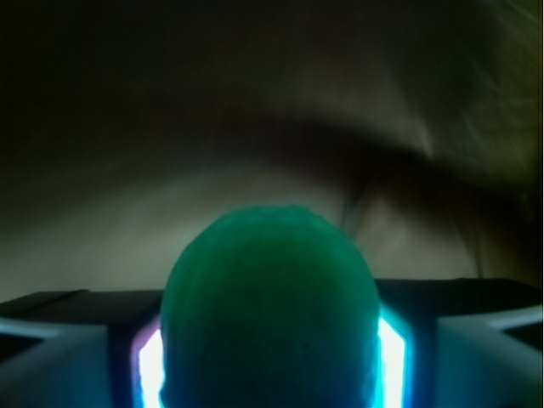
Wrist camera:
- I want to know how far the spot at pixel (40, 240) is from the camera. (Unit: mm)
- Approx. 80 mm
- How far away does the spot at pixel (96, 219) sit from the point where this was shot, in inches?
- Approx. 3.3 in
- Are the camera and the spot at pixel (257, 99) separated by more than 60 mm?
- Yes
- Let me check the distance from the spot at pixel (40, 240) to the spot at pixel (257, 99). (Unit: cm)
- Approx. 7.8 cm
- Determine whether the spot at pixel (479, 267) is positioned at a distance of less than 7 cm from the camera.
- No
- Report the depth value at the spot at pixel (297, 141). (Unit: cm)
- Approx. 8.6 cm
